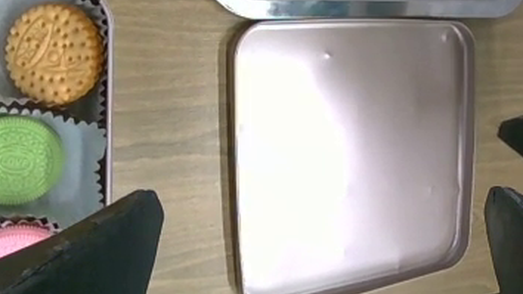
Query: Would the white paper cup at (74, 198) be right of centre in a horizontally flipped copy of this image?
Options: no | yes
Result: yes
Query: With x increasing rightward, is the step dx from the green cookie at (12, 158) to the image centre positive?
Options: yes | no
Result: yes
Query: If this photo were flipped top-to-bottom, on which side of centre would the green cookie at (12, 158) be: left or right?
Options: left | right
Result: left
